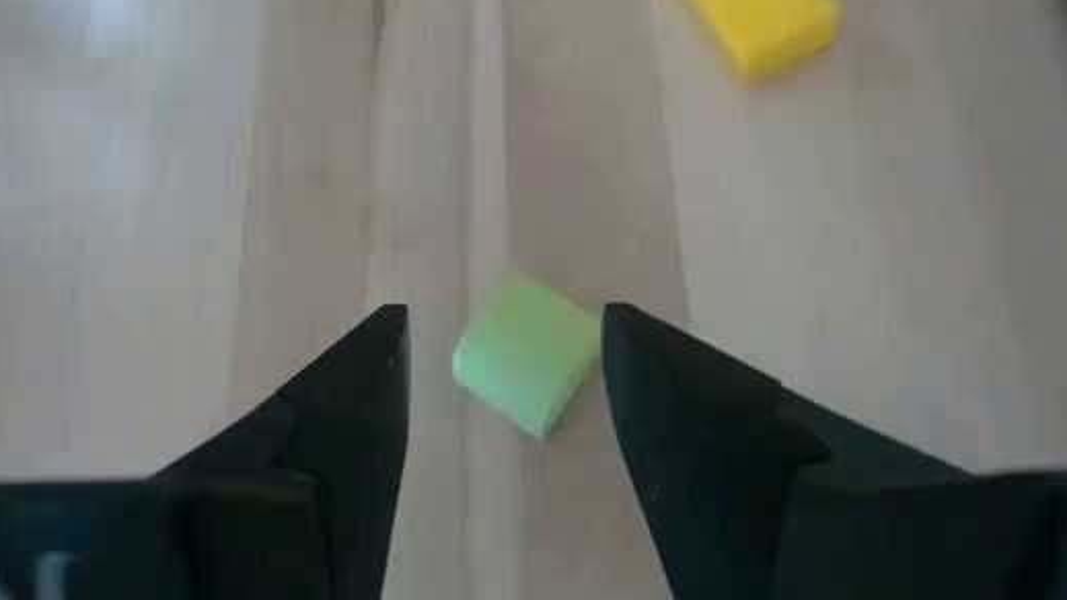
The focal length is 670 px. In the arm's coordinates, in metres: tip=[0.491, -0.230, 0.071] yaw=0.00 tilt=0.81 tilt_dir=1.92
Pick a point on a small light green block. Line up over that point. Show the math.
Small light green block: at (527, 356)
Where the gripper would land: (584, 403)
Offset right in the picture ≈ -0.013 m
Offset up in the picture ≈ 0.012 m
Picture right, in the arm's axes = (cos(yaw), sin(yaw)) = (cos(0.00), sin(0.00)) = (1.000, 0.000)
Picture up, in the arm's axes = (-sin(yaw), cos(yaw)) = (0.000, 1.000)
Move = offset right · picture right + offset up · picture up = -0.013 · (1.000, 0.000) + 0.012 · (0.000, 1.000) = (-0.013, 0.012) m
Goal = tip + move = (0.491, -0.230) + (-0.013, 0.012) = (0.478, -0.218) m
Distance to move = √((-0.013)² + 0.012²) = 0.018 m
Lined up before the move (within 0.02 m)? 0.018 < 0.02, so yes
